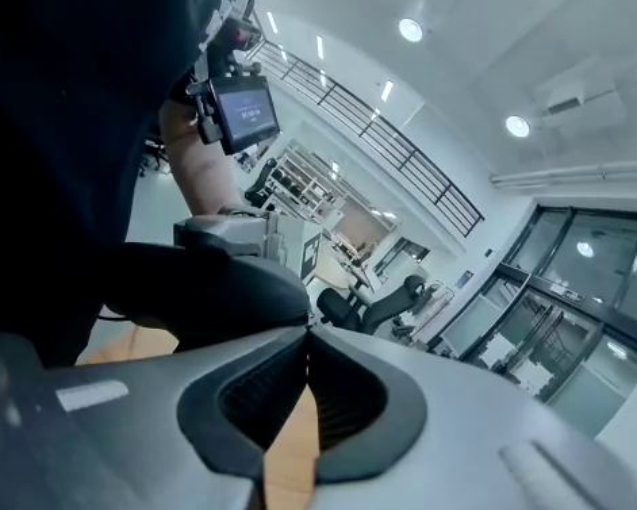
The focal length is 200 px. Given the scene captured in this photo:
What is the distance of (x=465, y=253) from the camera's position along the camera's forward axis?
3.982 metres

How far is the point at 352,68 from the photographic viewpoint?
11.348ft

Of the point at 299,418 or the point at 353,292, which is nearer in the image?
the point at 299,418

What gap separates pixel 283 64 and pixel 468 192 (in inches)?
206.70

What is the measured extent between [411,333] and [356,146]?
13.078 ft

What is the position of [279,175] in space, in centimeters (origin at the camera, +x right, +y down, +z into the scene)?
(-84.9, -171.6, 414.2)

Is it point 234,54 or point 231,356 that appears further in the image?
point 234,54

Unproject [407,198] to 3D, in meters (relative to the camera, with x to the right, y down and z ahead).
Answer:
(1.908, -1.172, 4.042)

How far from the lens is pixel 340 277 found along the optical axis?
181.7 centimetres

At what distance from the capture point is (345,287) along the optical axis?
1.707 metres

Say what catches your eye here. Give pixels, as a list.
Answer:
- case [208,295]

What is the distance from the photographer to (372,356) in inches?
3.07

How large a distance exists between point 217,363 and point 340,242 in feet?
16.363

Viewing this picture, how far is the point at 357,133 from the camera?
151.34 inches

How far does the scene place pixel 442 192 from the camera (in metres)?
3.923

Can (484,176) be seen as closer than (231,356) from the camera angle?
No

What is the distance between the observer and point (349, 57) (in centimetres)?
326.7

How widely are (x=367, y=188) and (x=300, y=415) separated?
460.8 centimetres
